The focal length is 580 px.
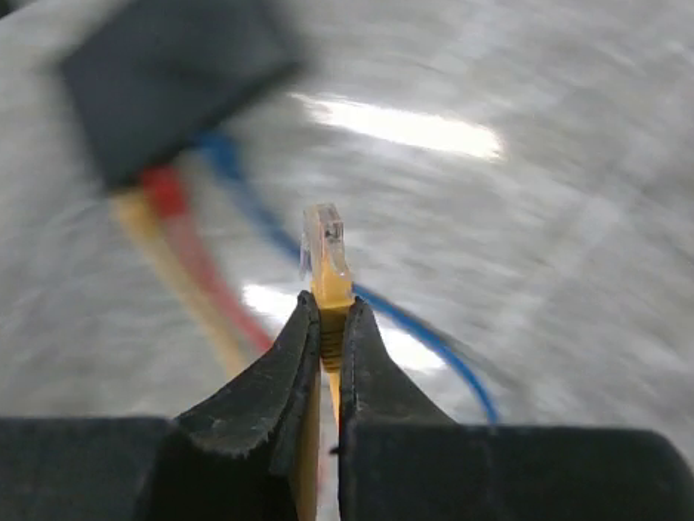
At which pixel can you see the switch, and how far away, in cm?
[175, 52], 32.6 cm

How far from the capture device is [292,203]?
333mm

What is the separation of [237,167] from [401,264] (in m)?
0.11

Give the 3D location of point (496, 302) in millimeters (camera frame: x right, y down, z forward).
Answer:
(76, 21, 296)

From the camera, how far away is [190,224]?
1.183ft

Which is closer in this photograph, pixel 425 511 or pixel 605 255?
pixel 425 511

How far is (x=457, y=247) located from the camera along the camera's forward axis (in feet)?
0.98

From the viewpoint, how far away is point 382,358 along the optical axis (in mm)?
103

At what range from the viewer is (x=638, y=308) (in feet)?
0.89

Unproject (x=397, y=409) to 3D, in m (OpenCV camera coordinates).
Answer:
(0.007, 0.020, 0.080)

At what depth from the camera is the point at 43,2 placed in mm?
388

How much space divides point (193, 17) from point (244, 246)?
0.433ft

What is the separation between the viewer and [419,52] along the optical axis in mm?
298

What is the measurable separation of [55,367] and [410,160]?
294mm

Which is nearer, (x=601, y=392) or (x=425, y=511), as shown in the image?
(x=425, y=511)

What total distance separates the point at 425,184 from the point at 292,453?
0.25m

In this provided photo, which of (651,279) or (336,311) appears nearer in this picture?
(336,311)

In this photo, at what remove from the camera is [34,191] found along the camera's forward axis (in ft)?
1.34
